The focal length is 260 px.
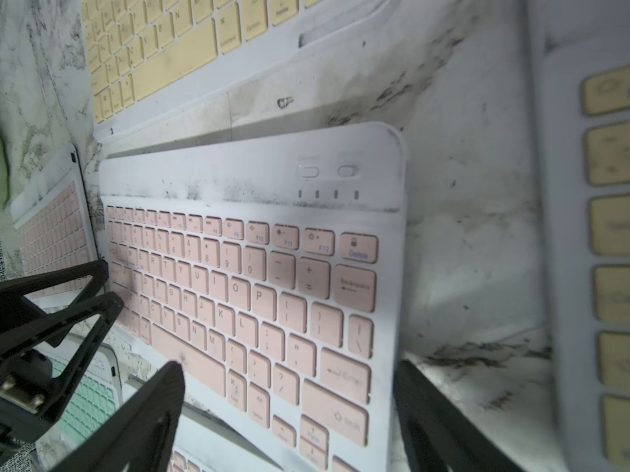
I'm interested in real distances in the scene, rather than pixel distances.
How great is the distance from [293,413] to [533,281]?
11.0 centimetres

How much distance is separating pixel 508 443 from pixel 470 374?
0.074ft

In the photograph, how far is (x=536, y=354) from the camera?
0.302 feet

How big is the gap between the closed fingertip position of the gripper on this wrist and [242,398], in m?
0.07

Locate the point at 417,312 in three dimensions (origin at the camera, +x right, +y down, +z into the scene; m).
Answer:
(0.039, 0.027, 0.107)

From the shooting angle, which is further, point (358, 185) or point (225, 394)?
point (225, 394)

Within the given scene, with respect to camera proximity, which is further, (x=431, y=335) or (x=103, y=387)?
(x=103, y=387)

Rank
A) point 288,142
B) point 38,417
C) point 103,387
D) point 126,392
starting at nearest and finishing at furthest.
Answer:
point 288,142 < point 38,417 < point 126,392 < point 103,387

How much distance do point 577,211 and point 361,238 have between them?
61 mm

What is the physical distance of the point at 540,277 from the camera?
0.09 metres

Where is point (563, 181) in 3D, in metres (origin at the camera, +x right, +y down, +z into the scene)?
(0.071, -0.015, 0.083)

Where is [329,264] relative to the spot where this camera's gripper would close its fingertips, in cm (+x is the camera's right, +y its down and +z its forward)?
(1.5, -3.8, 1.3)

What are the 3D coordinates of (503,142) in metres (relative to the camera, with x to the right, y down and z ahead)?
(0.058, -0.028, 0.088)

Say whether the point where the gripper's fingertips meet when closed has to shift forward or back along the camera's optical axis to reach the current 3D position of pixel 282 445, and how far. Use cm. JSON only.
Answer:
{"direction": "forward", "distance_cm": 4.0}

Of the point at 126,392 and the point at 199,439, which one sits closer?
the point at 199,439

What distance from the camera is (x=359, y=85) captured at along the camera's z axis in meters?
0.10

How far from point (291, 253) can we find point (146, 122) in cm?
14.4

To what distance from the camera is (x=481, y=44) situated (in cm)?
8.7

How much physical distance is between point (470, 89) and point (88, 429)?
0.47 metres

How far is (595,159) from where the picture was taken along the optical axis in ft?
0.26

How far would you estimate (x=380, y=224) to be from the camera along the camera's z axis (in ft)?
0.32

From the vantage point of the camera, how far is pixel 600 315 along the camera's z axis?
8.4 centimetres

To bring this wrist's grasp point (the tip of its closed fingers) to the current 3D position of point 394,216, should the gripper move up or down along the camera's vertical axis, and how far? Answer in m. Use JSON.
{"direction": "up", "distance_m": 0.055}

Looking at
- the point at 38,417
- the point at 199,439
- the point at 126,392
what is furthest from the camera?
the point at 126,392

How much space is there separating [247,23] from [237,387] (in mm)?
179

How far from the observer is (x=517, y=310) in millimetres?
93

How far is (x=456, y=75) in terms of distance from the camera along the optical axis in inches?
3.59
